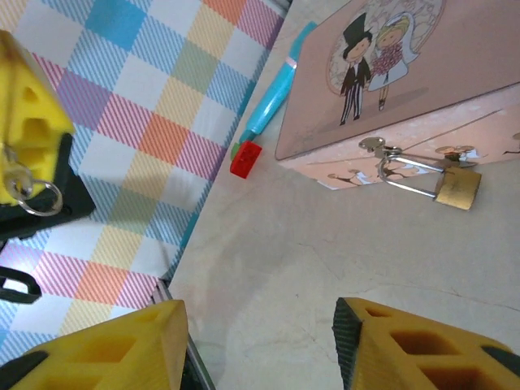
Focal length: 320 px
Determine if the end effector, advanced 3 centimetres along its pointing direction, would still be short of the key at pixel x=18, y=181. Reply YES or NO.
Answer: YES
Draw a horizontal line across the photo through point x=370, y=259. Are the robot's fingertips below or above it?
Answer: In the photo, the robot's fingertips are below point x=370, y=259.
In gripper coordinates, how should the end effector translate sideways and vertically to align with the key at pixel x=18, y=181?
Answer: It's 4 inches left and 1 inch up.
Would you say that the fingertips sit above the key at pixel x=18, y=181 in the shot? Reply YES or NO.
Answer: NO.
